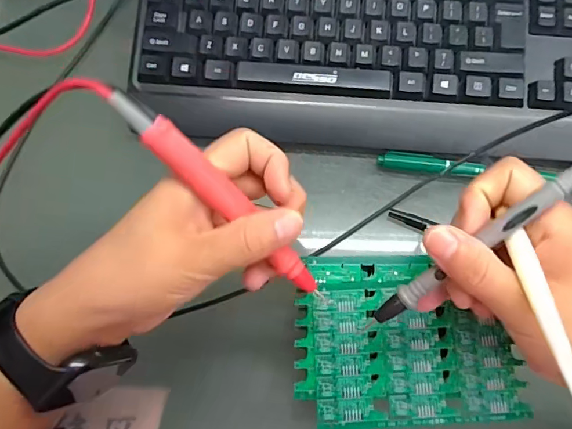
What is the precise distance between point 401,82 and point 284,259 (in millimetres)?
178

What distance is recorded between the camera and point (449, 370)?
259mm

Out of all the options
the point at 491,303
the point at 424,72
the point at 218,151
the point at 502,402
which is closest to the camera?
the point at 491,303

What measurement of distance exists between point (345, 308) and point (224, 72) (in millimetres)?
193

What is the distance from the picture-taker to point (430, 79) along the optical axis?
0.324 m

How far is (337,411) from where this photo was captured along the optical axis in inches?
10.13

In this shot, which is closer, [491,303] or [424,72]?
[491,303]

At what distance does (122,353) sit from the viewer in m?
0.241

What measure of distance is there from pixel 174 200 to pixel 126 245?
0.029 meters

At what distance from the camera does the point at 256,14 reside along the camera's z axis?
346 millimetres

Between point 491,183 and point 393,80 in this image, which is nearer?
point 491,183

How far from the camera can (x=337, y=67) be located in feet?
1.091

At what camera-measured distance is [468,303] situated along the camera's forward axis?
0.215m

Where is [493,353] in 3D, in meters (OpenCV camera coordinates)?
(0.128, 0.086, 0.260)

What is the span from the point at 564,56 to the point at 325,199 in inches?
8.08

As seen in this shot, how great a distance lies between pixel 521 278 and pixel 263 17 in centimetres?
26.4

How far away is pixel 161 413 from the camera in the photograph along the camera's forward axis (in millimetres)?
313

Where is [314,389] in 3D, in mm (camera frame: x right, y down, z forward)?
(18, 106, 262)

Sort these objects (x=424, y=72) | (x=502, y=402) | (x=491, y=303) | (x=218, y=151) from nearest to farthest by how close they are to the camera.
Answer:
1. (x=491, y=303)
2. (x=218, y=151)
3. (x=502, y=402)
4. (x=424, y=72)

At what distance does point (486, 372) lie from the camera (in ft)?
0.842

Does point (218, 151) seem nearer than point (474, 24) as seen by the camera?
Yes

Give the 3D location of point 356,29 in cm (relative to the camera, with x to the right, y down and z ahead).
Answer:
(5.3, -13.6, 33.5)

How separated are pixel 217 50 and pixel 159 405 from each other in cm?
26.0
